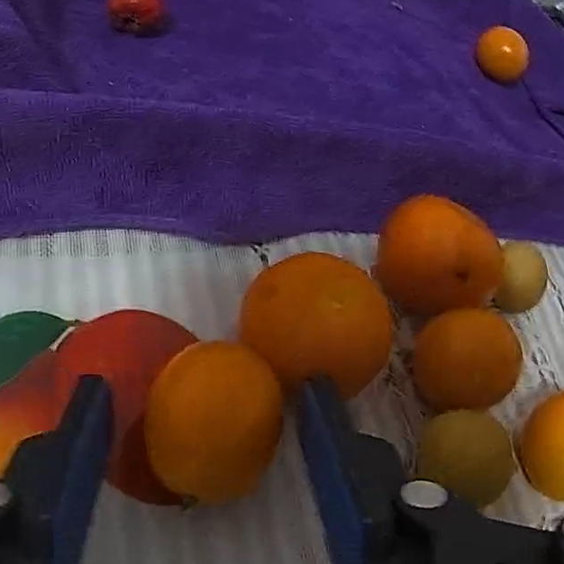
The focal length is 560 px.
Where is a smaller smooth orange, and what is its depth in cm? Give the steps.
Location: (214, 422)
Edges: (144, 415), (282, 429)
Apparent size = √((282 - 144)² + (429 - 415)²) = 139 px
True size ≈ 2.9 cm
Distance from the camera = focal length × true size / apparent size = 560 × 2.9 / 139 = 11.7 cm
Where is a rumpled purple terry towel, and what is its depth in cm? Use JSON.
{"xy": [214, 129], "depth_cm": 14.5}
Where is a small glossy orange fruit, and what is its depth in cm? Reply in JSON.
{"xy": [503, 54], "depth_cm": 26.1}
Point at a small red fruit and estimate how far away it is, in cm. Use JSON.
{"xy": [135, 7], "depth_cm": 20.6}
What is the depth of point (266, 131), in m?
0.15
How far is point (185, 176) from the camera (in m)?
0.15
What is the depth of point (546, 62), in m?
0.29
